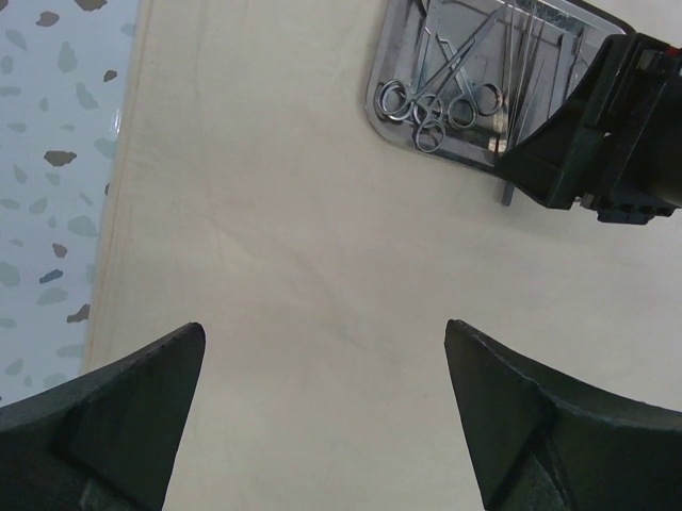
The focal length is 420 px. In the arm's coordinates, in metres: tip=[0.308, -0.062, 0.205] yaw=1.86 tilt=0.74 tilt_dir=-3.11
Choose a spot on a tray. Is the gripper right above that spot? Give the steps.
Tray: at (573, 27)
Where the gripper would land: (279, 259)
Error right in the image ~ 0.259 m
Error up in the image ~ 0.202 m
Image right, in the arm's axes = (cos(yaw), sin(yaw)) = (cos(1.86), sin(1.86)) = (-0.285, 0.958)
Image up, in the arm's axes = (-sin(yaw), cos(yaw)) = (-0.958, -0.285)
Move = error right * image right + error up * image up = 0.259 * (-0.285, 0.958) + 0.202 * (-0.958, -0.285) = (-0.267, 0.191) m
Target = tip + move = (0.308, -0.062) + (-0.267, 0.191) = (0.041, 0.129) m
Length of the move = sqrt((-0.267)**2 + 0.191**2) = 0.328 m
Lined up (within 0.02 m)? 0.328 >= 0.02, so no
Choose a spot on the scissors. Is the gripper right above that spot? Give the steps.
Scissors: at (467, 103)
Where the gripper would land: (279, 259)
Error right in the image ~ 0.159 m
Error up in the image ~ 0.130 m
Image right, in the arm's axes = (cos(yaw), sin(yaw)) = (cos(1.86), sin(1.86)) = (-0.285, 0.958)
Image up, in the arm's axes = (-sin(yaw), cos(yaw)) = (-0.958, -0.285)
Move = error right * image right + error up * image up = 0.159 * (-0.285, 0.958) + 0.130 * (-0.958, -0.285) = (-0.170, 0.115) m
Target = tip + move = (0.308, -0.062) + (-0.170, 0.115) = (0.138, 0.053) m
Length of the move = sqrt((-0.170)**2 + 0.115**2) = 0.205 m
Lined up (within 0.02 m)? 0.205 >= 0.02, so no
